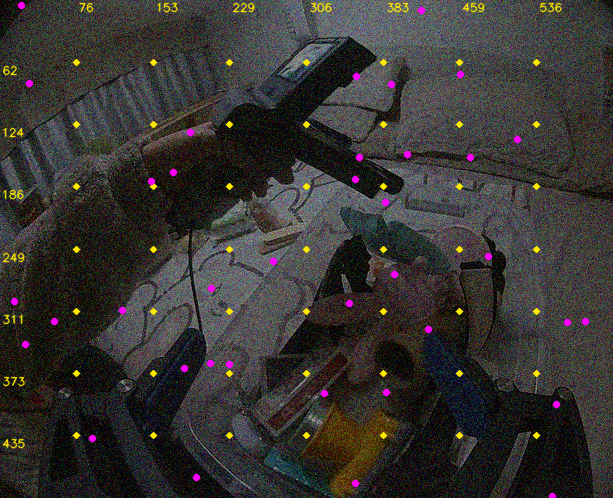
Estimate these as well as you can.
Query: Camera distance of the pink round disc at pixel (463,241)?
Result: 28.1 centimetres
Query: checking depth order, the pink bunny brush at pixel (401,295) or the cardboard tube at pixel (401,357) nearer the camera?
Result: the cardboard tube
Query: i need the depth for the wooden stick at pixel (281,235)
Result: 60.7 centimetres
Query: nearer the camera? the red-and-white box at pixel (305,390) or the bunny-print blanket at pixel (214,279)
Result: the red-and-white box
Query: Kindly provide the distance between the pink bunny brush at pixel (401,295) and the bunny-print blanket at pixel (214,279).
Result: 46.1 centimetres
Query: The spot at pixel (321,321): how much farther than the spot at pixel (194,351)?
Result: 12.3 centimetres
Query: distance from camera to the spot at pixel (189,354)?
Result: 9.2 centimetres
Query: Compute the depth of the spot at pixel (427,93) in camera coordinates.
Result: 76.1 centimetres
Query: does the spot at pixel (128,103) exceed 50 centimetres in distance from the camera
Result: yes
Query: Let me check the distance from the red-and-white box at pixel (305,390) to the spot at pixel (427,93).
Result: 102.1 centimetres
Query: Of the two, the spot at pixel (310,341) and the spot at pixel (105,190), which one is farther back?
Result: the spot at pixel (310,341)
